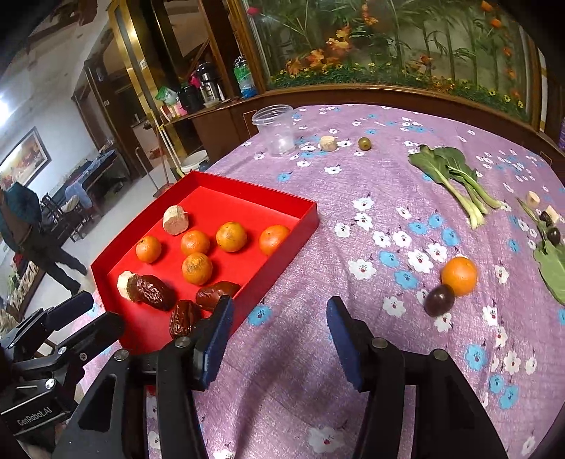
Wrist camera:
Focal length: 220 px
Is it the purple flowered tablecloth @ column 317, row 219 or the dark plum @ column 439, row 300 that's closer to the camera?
dark plum

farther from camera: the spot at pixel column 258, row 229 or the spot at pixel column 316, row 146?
spot at pixel column 316, row 146

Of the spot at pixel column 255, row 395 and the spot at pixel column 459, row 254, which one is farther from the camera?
spot at pixel column 459, row 254

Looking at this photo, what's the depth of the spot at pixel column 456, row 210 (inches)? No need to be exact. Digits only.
8

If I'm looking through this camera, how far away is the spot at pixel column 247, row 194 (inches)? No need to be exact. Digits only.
11

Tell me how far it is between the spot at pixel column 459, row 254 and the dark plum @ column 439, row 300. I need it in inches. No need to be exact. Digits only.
3

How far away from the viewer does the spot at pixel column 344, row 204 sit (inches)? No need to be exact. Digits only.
10

